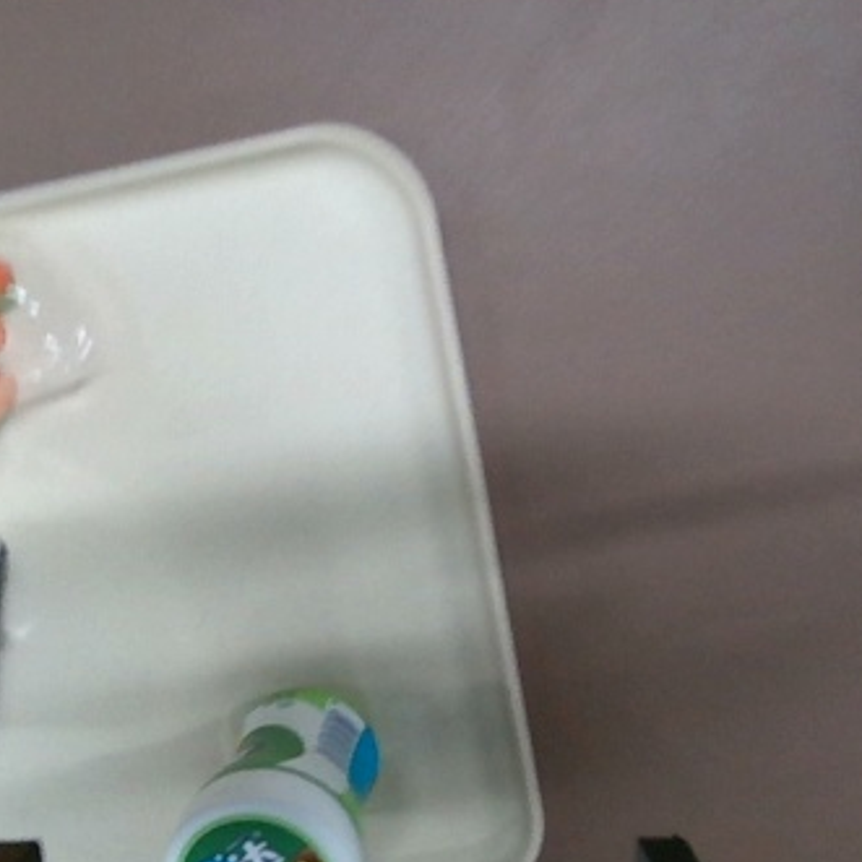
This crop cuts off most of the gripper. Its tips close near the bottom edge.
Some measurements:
How far must the jaws travel forward to reach the level of the small cylindrical green gum bottle at x=264, y=837? (Unit: centimetres) Return JSON.
Answer: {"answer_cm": 11.2}
Is the small cylindrical green gum bottle at x=264, y=837 positioned to the left or right of the gripper in this frame? Return JSON.
Answer: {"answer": "left"}
